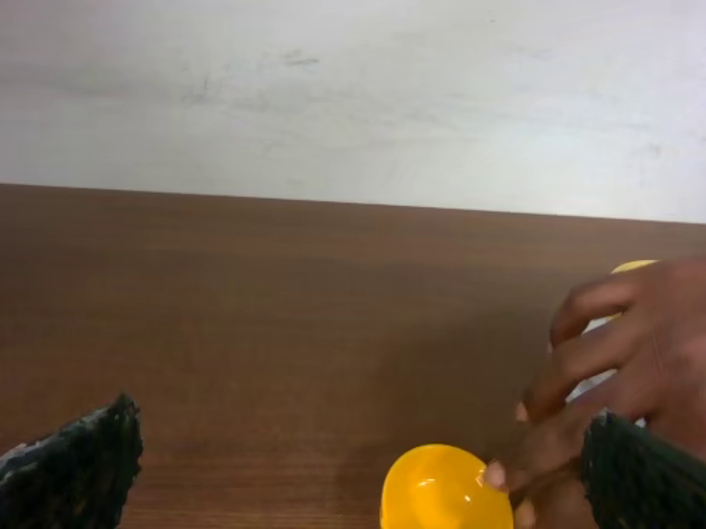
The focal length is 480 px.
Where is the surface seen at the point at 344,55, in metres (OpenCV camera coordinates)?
(-0.009, -0.236, 0.538)

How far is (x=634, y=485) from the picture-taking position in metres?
0.080

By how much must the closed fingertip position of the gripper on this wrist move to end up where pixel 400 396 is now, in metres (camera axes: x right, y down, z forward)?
(0.032, 0.059, 0.242)

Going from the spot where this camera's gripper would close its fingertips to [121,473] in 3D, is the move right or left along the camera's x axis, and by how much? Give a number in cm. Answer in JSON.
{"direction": "left", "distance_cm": 4.6}

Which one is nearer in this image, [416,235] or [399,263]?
[399,263]

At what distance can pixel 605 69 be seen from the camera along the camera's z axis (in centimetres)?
54.5

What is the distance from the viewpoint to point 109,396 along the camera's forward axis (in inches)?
12.69

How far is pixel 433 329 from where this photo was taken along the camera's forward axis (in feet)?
1.331

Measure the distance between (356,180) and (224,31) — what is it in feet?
0.738

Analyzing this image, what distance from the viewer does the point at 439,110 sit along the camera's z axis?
1.868 feet

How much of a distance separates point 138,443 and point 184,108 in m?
0.539

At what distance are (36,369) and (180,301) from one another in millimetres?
115

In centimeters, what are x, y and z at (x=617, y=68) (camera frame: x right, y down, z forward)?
(30.9, -23.0, 54.4)

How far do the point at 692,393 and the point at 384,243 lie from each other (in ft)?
1.290

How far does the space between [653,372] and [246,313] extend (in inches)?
12.35

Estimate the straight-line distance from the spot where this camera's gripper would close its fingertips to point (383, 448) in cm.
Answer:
21.7

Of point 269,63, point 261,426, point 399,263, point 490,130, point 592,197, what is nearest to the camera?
point 261,426

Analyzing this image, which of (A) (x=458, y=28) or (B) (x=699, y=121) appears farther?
(B) (x=699, y=121)

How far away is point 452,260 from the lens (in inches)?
20.10

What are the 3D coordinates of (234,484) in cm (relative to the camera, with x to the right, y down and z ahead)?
(-6.6, 12.4, 27.0)

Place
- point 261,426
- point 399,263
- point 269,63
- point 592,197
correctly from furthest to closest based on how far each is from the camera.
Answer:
point 592,197 > point 269,63 > point 399,263 > point 261,426

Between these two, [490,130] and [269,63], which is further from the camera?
[490,130]

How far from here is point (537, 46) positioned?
53.2 cm

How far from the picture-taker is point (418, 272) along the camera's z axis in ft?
1.591

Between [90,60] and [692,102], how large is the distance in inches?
27.83

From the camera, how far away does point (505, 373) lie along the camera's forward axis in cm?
36.2

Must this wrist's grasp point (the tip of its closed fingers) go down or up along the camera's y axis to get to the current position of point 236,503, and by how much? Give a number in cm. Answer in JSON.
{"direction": "down", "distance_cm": 9.6}
